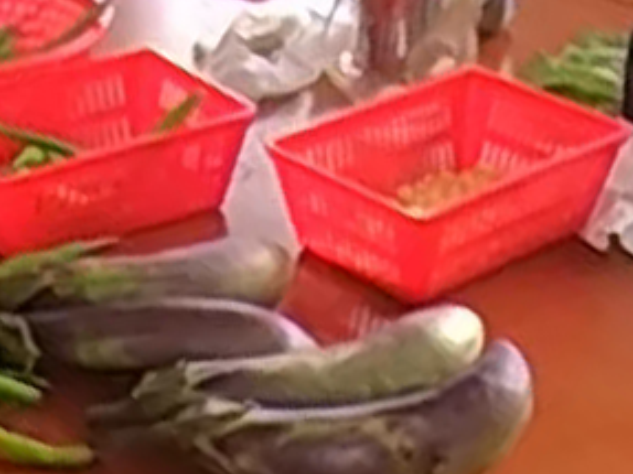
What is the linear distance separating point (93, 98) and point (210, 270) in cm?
20.5

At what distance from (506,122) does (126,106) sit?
8.33 inches

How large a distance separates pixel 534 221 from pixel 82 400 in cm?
25.6

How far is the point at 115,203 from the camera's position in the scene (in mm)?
861

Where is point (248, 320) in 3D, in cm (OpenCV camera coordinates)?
(-3.0, 3.7, 74.2)

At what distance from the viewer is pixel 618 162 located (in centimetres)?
89.2

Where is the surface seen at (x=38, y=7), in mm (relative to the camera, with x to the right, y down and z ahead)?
(-170, -141, 1015)

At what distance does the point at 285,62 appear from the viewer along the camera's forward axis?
42.31 inches

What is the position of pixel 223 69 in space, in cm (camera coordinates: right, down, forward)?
(-5.8, -10.4, 103.9)

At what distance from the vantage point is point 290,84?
1044mm

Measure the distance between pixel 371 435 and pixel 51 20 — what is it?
0.442 meters

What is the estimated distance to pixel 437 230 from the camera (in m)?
0.796

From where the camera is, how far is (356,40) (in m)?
1.011

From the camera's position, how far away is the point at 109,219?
0.864m

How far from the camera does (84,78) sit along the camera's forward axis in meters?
0.932

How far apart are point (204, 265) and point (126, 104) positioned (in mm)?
202

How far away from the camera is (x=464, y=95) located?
91.9 cm
